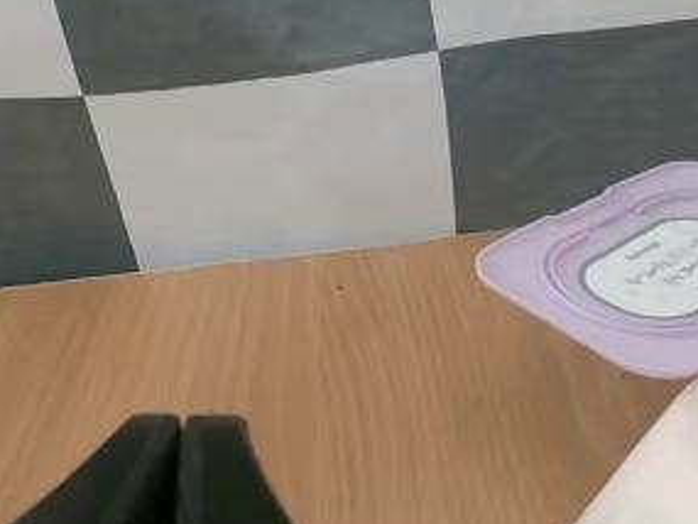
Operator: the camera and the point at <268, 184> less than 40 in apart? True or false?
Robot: True.
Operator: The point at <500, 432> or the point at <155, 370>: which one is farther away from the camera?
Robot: The point at <155, 370>.
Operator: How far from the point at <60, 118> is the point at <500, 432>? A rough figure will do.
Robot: About 9 in.
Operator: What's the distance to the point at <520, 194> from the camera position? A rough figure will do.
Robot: About 17 in.
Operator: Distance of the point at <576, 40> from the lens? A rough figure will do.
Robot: About 16 in.
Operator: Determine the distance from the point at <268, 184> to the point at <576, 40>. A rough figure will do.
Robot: About 6 in.
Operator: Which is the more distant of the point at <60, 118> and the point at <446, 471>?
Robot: The point at <60, 118>.
